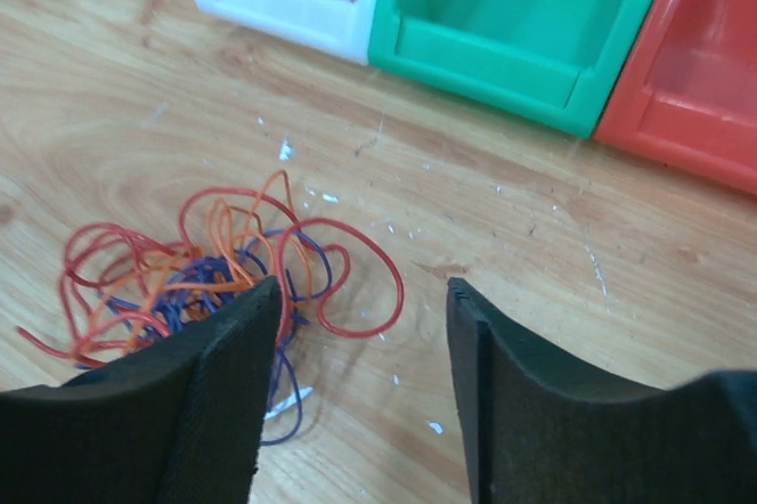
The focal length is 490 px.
The white bin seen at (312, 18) sits 0.18 metres from the gripper's fingertips.
